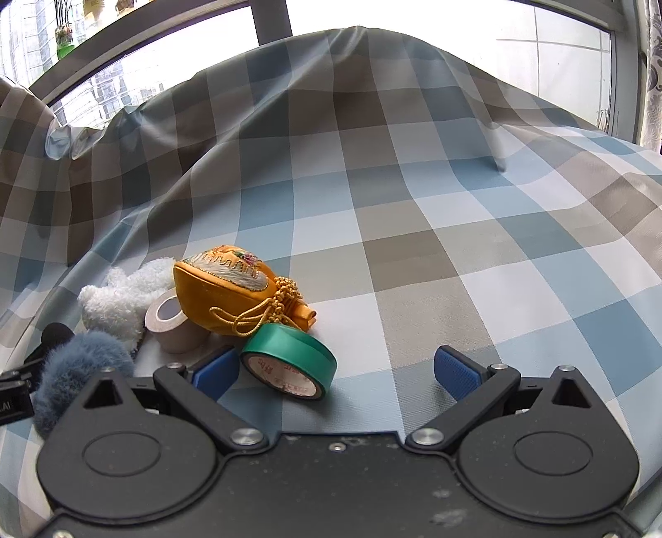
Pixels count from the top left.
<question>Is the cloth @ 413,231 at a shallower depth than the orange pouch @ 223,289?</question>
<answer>No.</answer>
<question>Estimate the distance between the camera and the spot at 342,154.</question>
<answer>~347 millimeters.</answer>
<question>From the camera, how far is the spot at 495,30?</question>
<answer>~720 millimeters.</answer>
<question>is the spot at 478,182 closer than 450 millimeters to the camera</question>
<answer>Yes.</answer>
